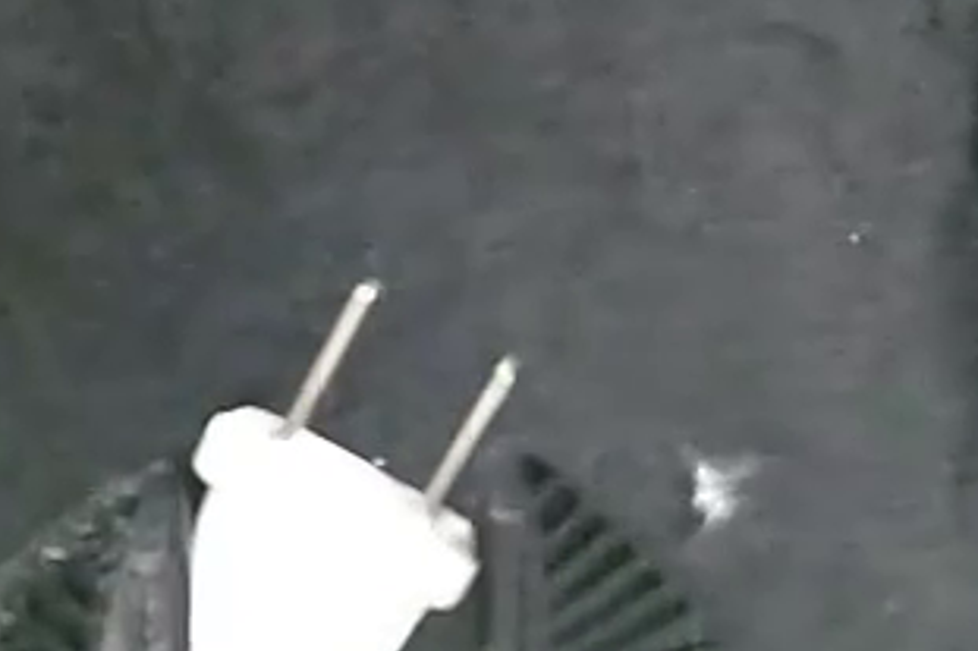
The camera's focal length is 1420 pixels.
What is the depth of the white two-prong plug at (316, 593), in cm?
11.9
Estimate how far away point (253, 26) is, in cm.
12.3
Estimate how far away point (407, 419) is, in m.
0.132
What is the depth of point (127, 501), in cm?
12.0
